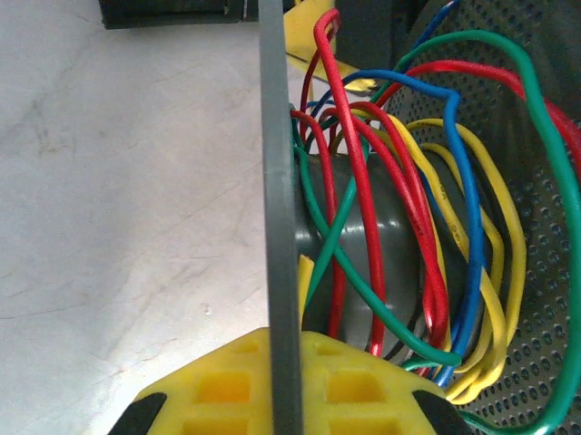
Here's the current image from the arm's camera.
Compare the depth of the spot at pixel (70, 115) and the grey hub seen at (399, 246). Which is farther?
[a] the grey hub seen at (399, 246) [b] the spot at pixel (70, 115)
b
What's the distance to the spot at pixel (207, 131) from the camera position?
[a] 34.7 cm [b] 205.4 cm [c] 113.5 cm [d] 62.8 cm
a
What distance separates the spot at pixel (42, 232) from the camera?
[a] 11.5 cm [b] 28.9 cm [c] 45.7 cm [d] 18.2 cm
b
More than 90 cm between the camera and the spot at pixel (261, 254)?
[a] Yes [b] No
b
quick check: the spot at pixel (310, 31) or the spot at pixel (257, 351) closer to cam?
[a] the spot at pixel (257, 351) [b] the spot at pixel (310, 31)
a
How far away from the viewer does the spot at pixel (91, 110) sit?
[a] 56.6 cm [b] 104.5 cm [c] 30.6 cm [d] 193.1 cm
c
